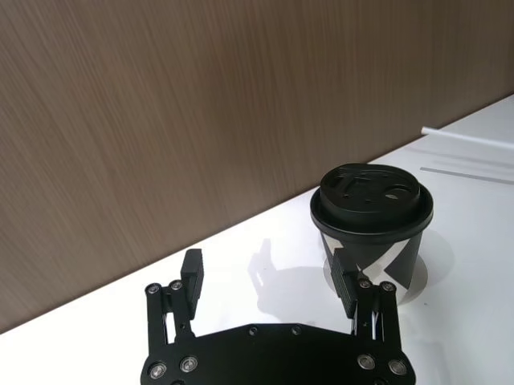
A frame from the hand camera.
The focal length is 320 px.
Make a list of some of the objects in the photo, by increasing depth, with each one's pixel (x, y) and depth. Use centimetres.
black paper coffee cup: [379, 215], 20.4 cm
white stick: [425, 130], 51.4 cm

